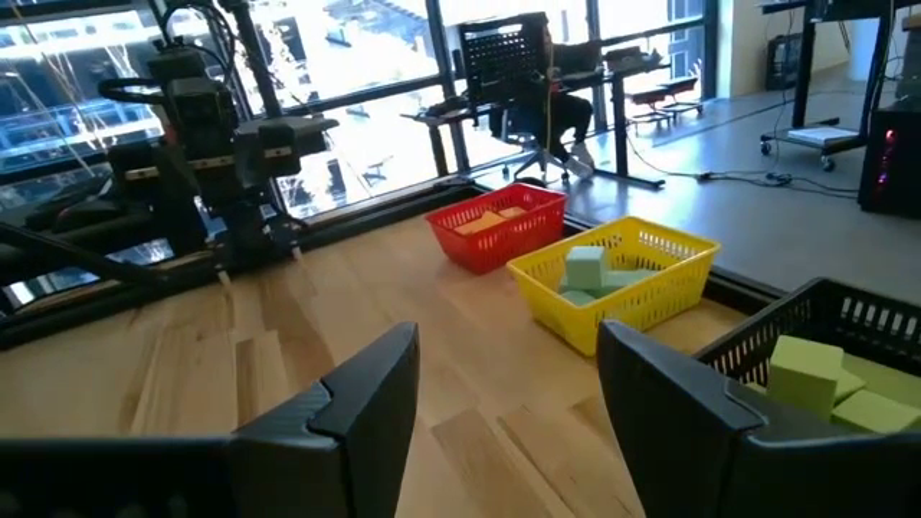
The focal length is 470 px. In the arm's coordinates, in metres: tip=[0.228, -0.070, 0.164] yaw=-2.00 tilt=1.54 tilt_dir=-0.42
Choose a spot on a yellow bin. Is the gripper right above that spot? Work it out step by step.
Yellow bin: pixel (648, 245)
Going straight down, the gripper lands: below the picture
Gap right in the picture ≈ 0.145 m
Gap up in the picture ≈ 0.342 m
Picture right, in the arm's axes = (cos(yaw), sin(yaw)) = (cos(-2.00), sin(-2.00)) = (-0.416, -0.909)
Picture up, in the arm's axes = (-sin(yaw), cos(yaw)) = (0.909, -0.416)
Move = gap right * picture right + gap up * picture up = 0.145 * (-0.416, -0.909) + 0.342 * (0.909, -0.416) = (0.251, -0.274) m
Goal = tip + move = (0.228, -0.070) + (0.251, -0.274) = (0.479, -0.344) m
Length of the move = sqrt(0.251^2 + (-0.274)^2) = 0.372 m
Lined up (within 0.02 m)? 0.372 >= 0.02, so no
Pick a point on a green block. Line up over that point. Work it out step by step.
Green block: pixel (803, 360)
Going straight down, the gripper lands: below the picture
Gap right in the picture ≈ 0.152 m
Gap up in the picture ≈ 0.118 m
Picture right, in the arm's axes = (cos(yaw), sin(yaw)) = (cos(-2.00), sin(-2.00)) = (-0.416, -0.909)
Picture up, in the arm's axes = (-sin(yaw), cos(yaw)) = (0.909, -0.416)
Move = gap right * picture right + gap up * picture up = 0.152 * (-0.416, -0.909) + 0.118 * (0.909, -0.416) = (0.044, -0.187) m
Goal = tip + move = (0.228, -0.070) + (0.044, -0.187) = (0.272, -0.257) m
Length of the move = sqrt(0.044^2 + (-0.187)^2) = 0.192 m
Already lined up (within 0.02 m)? 0.192 >= 0.02, so no
